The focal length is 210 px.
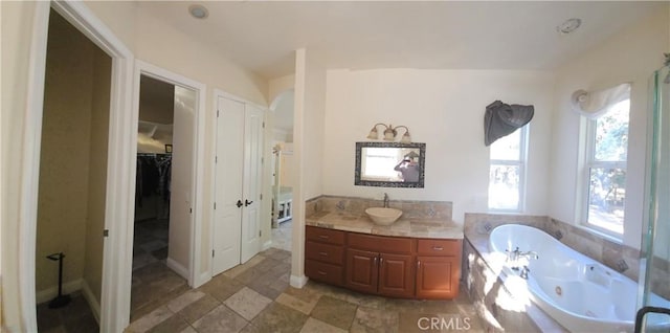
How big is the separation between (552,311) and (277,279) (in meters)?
2.34

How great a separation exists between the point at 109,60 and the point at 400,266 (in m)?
3.31

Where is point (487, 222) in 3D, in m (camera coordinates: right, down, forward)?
(1.87, 0.69, 2.53)

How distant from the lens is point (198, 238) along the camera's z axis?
221 centimetres

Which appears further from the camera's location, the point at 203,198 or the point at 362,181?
the point at 362,181

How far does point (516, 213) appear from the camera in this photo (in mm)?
2521

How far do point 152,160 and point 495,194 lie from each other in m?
6.00

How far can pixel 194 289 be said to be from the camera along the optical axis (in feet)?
7.07

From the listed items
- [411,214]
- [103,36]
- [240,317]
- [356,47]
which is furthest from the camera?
[411,214]

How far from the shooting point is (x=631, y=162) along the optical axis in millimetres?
1658

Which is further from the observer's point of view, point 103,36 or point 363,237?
point 363,237

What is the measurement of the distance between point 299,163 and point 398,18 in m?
1.59

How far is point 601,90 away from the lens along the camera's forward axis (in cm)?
185

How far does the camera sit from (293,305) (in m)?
1.99

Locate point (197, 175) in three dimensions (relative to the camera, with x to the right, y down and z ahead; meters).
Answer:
(-1.46, 0.09, 2.18)

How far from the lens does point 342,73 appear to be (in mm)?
2758

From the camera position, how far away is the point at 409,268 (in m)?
2.06

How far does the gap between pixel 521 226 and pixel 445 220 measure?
821 millimetres

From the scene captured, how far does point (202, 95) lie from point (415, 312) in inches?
120

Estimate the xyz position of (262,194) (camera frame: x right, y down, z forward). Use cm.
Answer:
(-109, 41, 307)

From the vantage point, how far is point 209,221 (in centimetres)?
231

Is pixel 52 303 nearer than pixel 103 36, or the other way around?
pixel 103 36

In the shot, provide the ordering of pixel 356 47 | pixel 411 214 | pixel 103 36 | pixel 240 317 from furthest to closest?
pixel 411 214, pixel 356 47, pixel 240 317, pixel 103 36
